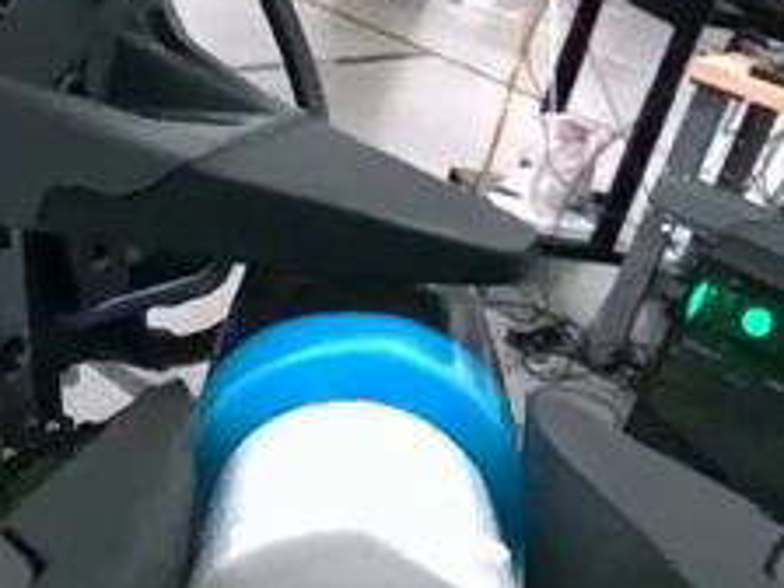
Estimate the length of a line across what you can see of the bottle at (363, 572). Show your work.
Real size ≈ 2.5 cm
Endpoints: (194, 572), (516, 572)
Apparent size = 516 - 194 = 322 px
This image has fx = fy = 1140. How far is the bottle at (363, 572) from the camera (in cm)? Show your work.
Distance from the camera = focal length · real size / apparent size = 1140 · 2.5 / 322 = 8.9 cm
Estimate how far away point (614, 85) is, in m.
3.57
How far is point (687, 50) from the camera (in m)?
3.05
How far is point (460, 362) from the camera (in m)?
0.11
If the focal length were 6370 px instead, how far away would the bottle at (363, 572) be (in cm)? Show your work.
Distance from the camera = focal length · real size / apparent size = 6370 · 2.5 / 322 = 49.5 cm
